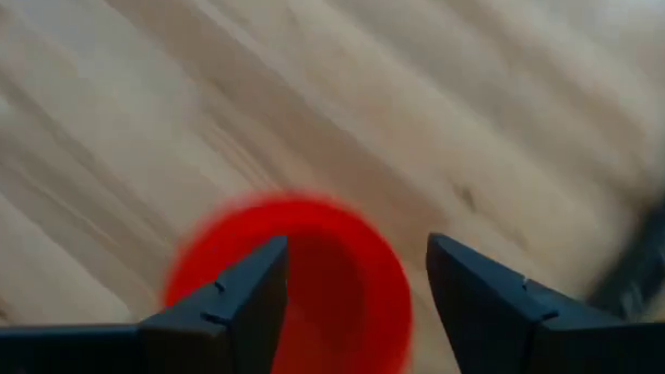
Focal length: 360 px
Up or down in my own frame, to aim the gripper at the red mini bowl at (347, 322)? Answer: Shift down.
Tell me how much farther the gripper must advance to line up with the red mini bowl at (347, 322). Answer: 74 millimetres more.
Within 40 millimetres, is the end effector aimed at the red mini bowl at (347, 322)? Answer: nope
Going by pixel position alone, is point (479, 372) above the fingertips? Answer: Nope.
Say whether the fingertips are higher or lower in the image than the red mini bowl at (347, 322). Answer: In the image, the fingertips appear higher than the red mini bowl at (347, 322).
